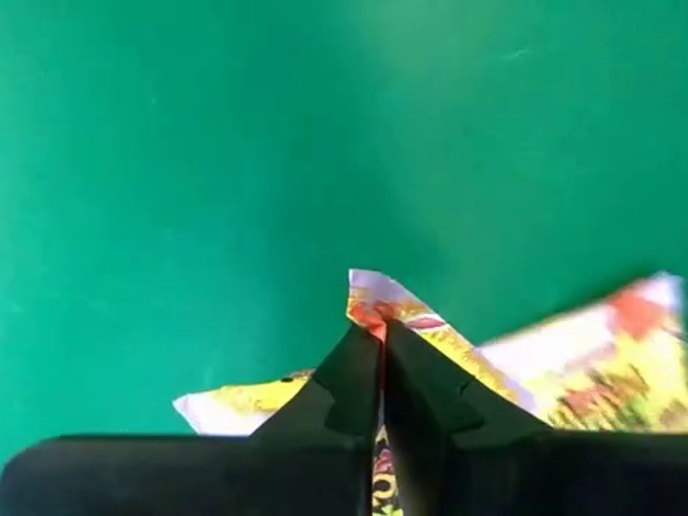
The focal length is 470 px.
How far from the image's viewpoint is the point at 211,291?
15.6 cm

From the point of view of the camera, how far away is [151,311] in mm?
158

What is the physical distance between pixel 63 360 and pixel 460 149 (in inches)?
6.08

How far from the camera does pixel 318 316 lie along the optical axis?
6.38 inches

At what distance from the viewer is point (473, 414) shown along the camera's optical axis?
0.205 ft

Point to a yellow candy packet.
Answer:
[371, 307]

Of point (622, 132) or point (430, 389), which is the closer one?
point (430, 389)

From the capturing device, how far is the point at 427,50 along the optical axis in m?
0.13

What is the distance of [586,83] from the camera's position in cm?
13.4

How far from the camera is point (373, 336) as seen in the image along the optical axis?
0.10m

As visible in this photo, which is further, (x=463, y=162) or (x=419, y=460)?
(x=463, y=162)

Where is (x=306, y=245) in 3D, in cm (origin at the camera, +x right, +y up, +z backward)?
(-1.2, 0.4, -15.1)

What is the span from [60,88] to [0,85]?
0.02 metres

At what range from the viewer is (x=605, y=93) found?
136 mm

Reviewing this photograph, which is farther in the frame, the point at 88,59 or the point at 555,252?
the point at 555,252

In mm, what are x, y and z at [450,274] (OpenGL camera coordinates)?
(36, -6, -158)

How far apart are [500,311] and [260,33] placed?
0.388 feet

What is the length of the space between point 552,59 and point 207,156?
4.05 inches
